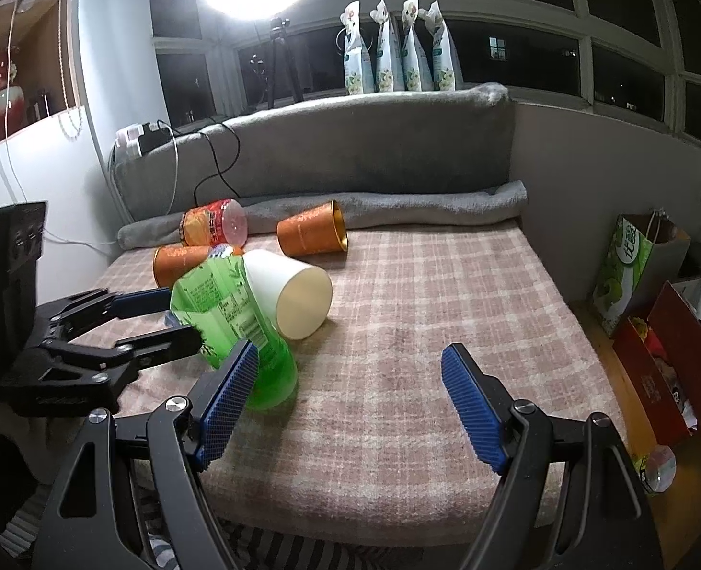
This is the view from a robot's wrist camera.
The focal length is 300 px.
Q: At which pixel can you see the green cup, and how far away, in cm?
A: (235, 330), 17.3 cm
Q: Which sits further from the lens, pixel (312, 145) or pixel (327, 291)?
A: pixel (312, 145)
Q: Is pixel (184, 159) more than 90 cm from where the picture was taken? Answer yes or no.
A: no
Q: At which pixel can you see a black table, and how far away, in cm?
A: black table not visible
